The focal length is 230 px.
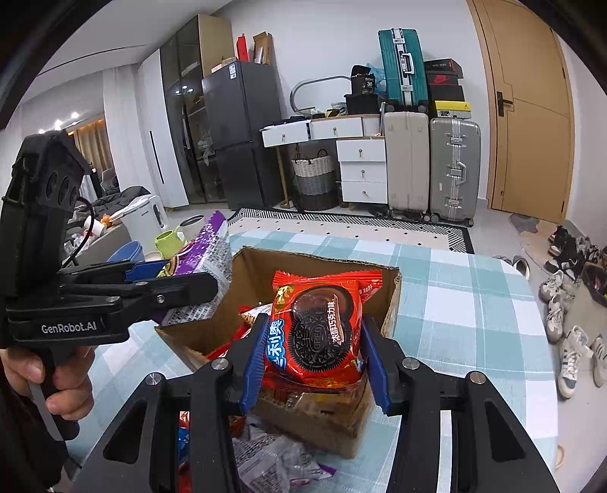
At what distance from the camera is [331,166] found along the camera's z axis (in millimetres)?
2262

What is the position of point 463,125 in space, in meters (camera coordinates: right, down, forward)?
(1.201, -1.114, 1.354)

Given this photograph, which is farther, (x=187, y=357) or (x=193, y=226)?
(x=193, y=226)

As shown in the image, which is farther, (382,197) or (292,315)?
(382,197)

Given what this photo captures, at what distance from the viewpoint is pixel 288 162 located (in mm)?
2657

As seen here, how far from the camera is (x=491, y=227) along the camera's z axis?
5.834 feet

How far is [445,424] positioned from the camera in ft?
0.606

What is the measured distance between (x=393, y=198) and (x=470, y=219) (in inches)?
29.66

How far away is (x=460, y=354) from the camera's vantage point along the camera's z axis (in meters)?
0.261

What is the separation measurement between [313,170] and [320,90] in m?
1.105

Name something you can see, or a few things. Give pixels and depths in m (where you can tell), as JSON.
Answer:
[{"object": "green cup", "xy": [169, 241], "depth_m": 0.832}, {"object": "red Oreo packet", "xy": [323, 326], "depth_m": 0.106}, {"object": "purple bag", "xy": [205, 250]}, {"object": "open cardboard box", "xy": [391, 311]}]

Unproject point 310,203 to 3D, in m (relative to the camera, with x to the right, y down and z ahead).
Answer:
(-0.046, -0.620, 2.394)

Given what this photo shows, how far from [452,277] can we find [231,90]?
2.919 m

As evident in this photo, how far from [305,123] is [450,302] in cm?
210.6

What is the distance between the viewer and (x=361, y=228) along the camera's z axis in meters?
1.904

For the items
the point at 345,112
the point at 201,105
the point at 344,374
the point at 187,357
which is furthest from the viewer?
the point at 201,105

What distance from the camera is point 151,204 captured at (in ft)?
2.957

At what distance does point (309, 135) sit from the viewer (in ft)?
6.481
